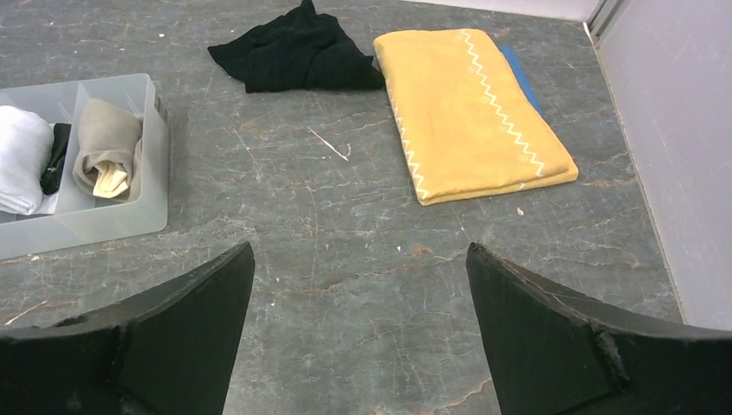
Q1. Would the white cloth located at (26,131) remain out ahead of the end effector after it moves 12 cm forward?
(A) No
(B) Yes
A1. (B) Yes

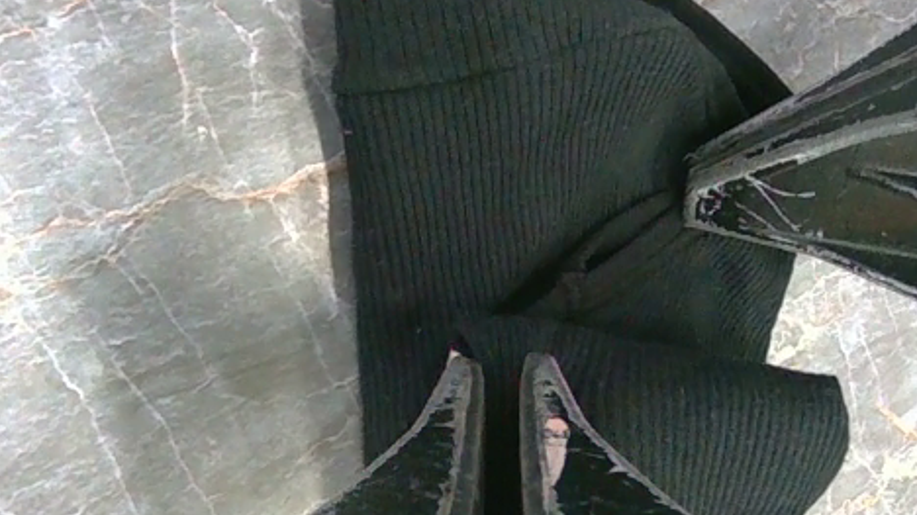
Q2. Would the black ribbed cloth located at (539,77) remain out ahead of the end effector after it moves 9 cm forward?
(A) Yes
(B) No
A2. (B) No

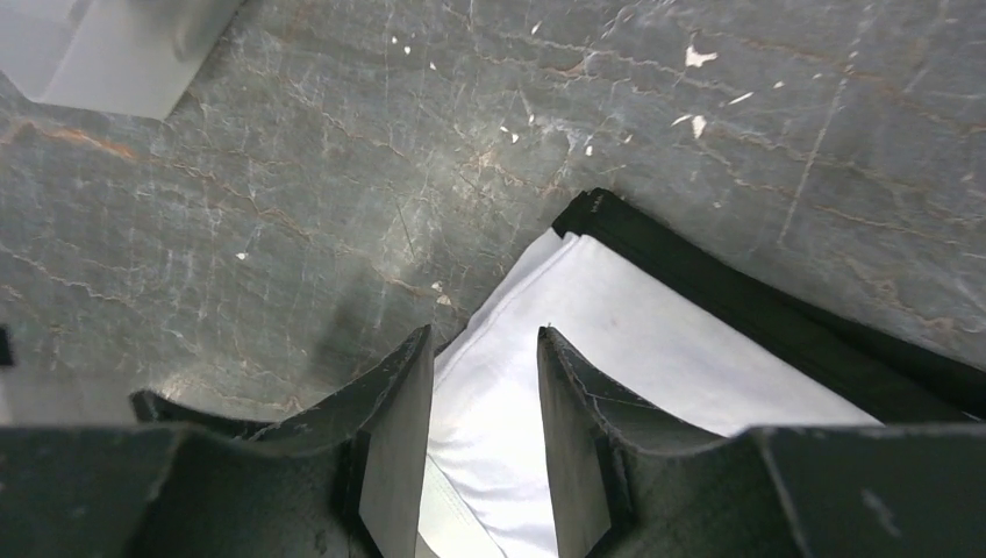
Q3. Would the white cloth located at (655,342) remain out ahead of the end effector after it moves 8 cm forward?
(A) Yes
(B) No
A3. (B) No

